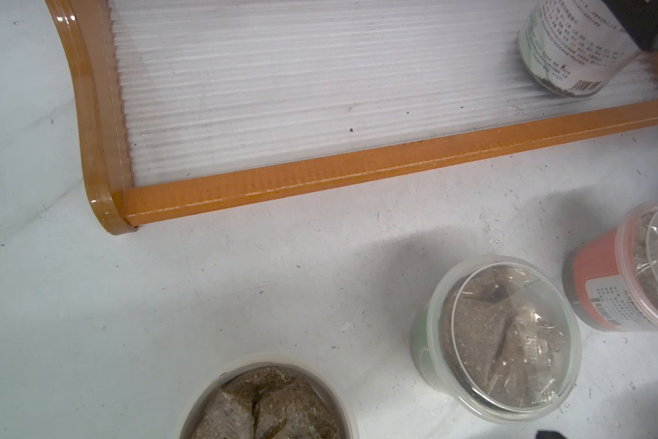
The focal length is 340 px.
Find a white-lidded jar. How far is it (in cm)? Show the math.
Pixel: (578, 46)
Edges: (540, 2), (603, 86)
Size in pixels = sqrt((603 - 540)^2 + (86 - 2)^2) = 105 px
Real size: about 7.3 cm
Depth = focal length * real size / size in pixels = 340 * 7.3 / 105 = 23.6 cm
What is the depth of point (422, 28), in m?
0.282
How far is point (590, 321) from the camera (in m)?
0.238
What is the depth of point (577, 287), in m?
0.237
